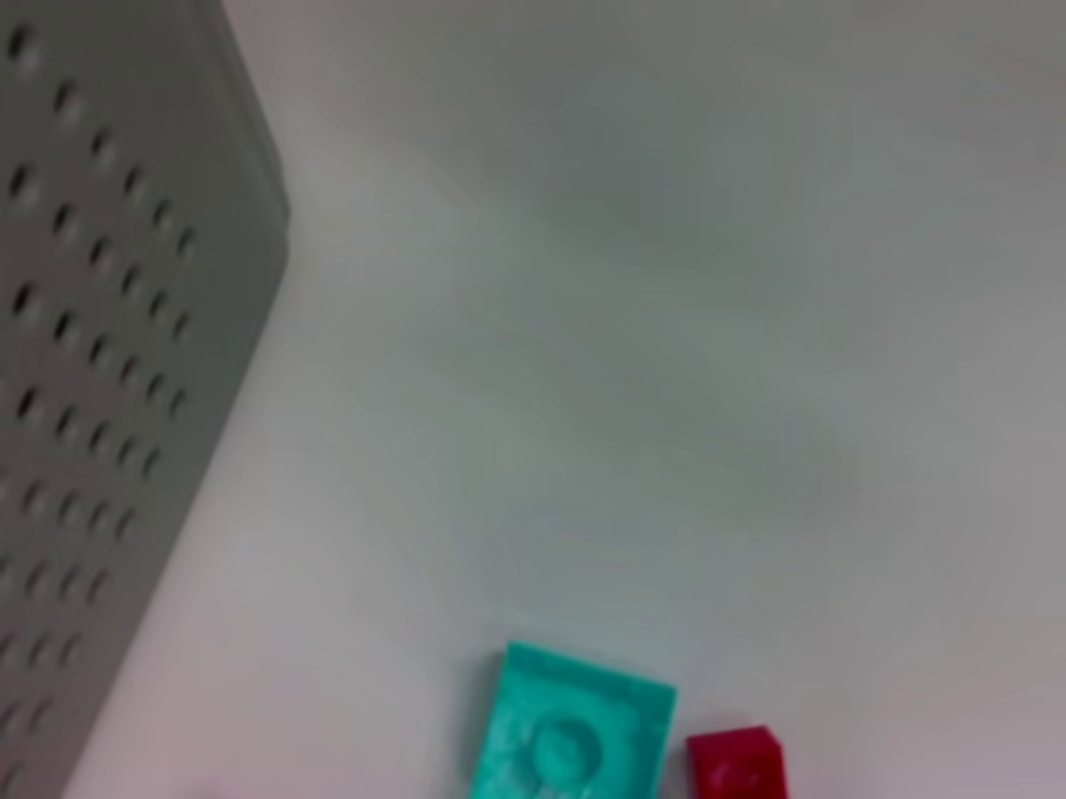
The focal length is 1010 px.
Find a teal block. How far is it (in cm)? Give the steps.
Pixel: (568, 743)
Endpoints: (489, 719), (664, 753)
Span in the image = √((664 − 489)² + (753 − 719)²) = 178 px
True span ≈ 3.1 cm
Distance = focal length × true span / span in the image = 1010 × 3.1 / 178 = 17.6 cm
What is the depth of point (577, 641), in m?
0.19
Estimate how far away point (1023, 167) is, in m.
0.21
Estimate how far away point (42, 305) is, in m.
0.12
